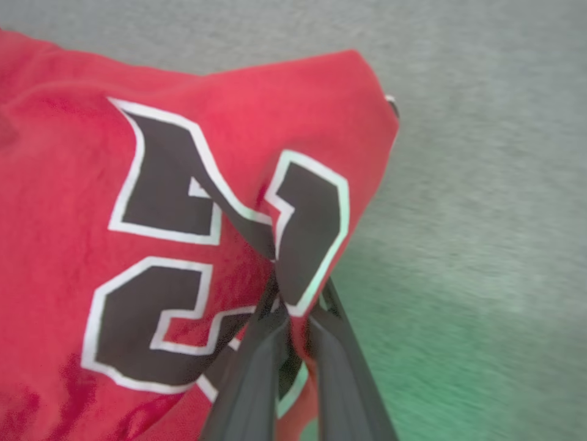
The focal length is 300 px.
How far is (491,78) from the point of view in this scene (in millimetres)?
127

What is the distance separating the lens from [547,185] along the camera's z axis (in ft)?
0.383

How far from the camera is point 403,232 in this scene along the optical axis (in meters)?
0.116

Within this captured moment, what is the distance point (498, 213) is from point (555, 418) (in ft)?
0.250

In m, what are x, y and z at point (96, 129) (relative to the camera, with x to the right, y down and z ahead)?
(-0.088, -0.041, 0.131)

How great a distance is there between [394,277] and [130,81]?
0.144 m

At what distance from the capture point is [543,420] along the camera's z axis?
10.3cm

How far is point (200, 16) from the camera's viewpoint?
0.462 feet

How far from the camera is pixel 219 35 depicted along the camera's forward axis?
138 mm

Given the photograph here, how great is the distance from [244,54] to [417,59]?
77 mm

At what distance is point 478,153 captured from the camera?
0.394ft

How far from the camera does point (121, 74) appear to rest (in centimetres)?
13.6

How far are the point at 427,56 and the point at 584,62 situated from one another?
0.071 metres

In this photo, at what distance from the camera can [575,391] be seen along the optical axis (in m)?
0.104

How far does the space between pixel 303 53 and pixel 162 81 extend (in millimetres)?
65

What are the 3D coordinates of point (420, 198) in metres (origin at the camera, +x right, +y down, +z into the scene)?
(0.050, -0.009, 0.118)

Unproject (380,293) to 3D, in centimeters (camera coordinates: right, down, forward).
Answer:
(3.3, 2.7, 11.4)

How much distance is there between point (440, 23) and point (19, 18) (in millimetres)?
217
